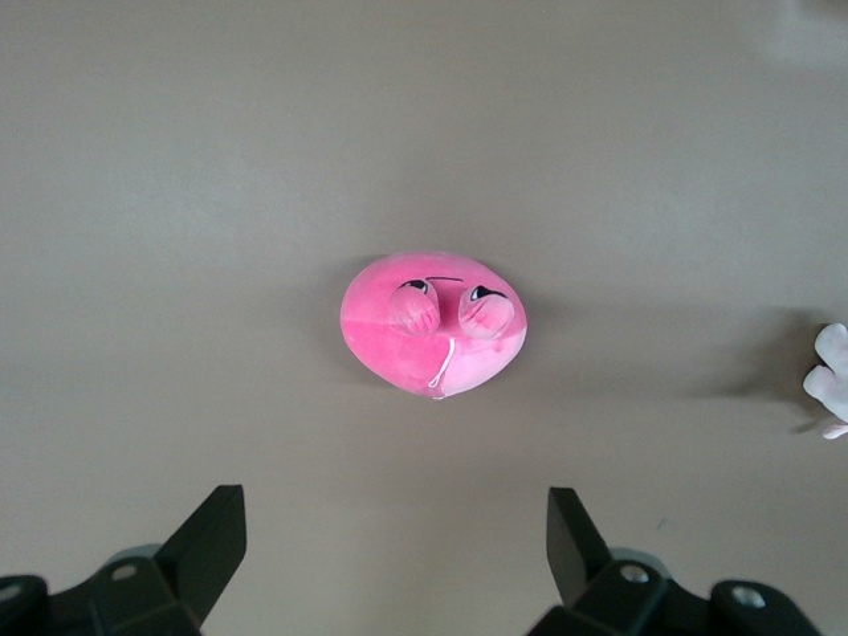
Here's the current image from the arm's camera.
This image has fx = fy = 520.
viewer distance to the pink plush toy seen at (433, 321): 16.5 inches.
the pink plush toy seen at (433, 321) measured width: 6.3 inches.
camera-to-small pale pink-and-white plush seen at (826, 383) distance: 24.2 inches.
